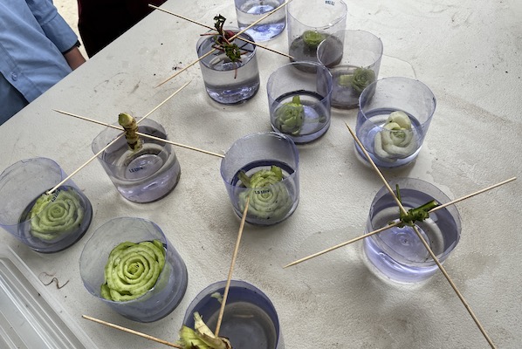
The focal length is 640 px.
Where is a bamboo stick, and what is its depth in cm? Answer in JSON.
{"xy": [231, 268], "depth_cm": 55.6}
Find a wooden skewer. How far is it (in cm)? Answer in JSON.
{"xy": [425, 242], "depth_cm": 58.0}
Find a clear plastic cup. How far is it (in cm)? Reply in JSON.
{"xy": [159, 289], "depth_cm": 60.7}
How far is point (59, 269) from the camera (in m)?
0.688
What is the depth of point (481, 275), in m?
0.631
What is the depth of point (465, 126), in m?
0.742
